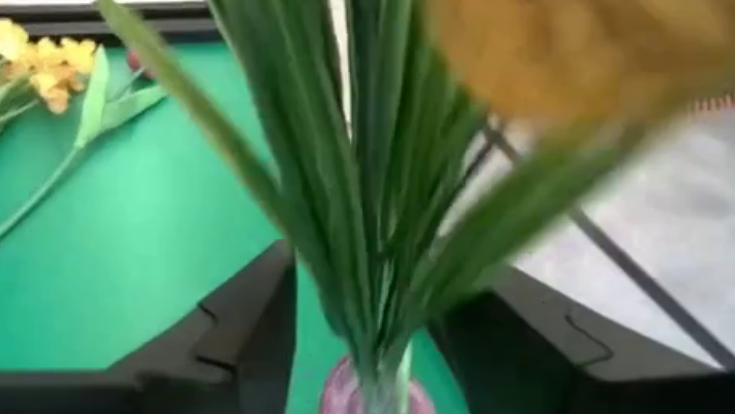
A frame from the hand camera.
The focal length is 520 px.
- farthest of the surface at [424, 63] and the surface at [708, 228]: The surface at [708, 228].
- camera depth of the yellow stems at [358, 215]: 8.9 centimetres.
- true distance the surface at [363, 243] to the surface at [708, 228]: 211.7 centimetres.
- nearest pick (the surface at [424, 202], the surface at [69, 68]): The surface at [424, 202].
